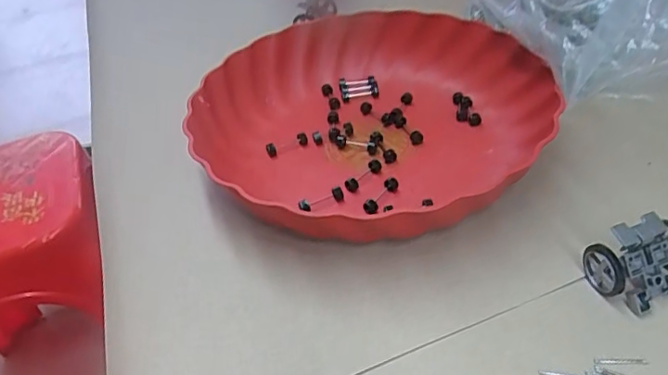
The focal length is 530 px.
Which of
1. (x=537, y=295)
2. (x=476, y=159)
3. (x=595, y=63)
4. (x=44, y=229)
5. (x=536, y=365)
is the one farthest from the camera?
(x=44, y=229)

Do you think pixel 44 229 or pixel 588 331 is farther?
pixel 44 229

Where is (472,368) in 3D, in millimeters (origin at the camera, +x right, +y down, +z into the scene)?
(68, 89, 254)

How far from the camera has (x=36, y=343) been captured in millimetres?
1223

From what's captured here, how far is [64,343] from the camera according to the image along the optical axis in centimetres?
122.6

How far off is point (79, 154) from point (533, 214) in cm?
77.6

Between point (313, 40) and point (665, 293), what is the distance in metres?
0.330

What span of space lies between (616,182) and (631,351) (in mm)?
131

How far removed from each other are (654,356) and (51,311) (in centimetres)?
128.0

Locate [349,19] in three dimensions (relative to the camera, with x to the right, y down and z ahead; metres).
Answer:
(0.013, -0.144, 0.459)

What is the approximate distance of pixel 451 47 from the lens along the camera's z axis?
0.446 meters

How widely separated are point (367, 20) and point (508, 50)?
124 mm

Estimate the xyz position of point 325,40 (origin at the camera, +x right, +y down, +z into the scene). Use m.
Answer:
(-0.007, -0.129, 0.467)

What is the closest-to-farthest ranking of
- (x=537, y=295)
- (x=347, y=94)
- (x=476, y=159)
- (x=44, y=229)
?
(x=537, y=295) → (x=476, y=159) → (x=347, y=94) → (x=44, y=229)

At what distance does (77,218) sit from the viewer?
2.528 ft

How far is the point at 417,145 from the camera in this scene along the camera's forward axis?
38.6 cm

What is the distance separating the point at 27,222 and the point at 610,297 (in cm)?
73.5

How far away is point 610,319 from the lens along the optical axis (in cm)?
26.6

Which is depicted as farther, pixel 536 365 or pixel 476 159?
pixel 476 159

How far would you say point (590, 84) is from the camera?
0.335m

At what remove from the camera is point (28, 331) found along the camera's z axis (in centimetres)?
121.9

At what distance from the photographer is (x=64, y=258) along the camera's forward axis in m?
0.752

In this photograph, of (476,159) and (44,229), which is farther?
(44,229)
